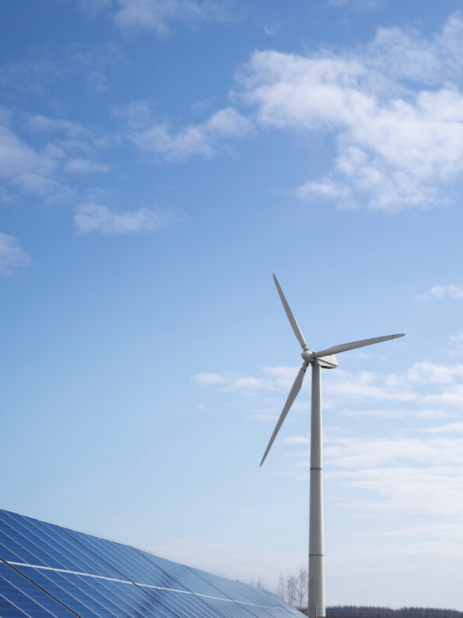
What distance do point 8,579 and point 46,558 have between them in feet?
13.6

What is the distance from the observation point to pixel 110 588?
71.7 ft

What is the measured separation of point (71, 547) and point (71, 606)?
645 centimetres

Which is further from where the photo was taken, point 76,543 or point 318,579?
point 318,579

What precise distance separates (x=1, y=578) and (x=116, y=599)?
5564 mm

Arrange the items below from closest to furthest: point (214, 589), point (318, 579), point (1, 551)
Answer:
point (1, 551)
point (214, 589)
point (318, 579)

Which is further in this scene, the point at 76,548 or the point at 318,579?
the point at 318,579

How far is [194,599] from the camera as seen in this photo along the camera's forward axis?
28.3 meters

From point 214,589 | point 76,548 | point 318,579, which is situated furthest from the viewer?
point 318,579

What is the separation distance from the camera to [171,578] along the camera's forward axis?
29.9 metres

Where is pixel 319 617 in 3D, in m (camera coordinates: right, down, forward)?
(9.39, 32.91, 69.97)

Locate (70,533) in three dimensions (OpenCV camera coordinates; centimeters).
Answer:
(-638, 892, 2618)

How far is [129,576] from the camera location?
2532 centimetres

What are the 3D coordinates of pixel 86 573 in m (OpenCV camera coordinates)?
(-4.81, 8.83, 21.95)

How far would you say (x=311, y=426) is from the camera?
79.0 m

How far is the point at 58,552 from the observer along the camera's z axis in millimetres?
22167

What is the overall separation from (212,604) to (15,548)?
498 inches

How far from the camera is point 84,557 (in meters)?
23.9

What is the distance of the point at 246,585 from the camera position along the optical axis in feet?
136

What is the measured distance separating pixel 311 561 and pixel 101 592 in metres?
58.0

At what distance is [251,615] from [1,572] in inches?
708

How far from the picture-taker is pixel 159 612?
883 inches

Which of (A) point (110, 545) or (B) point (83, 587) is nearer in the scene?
(B) point (83, 587)
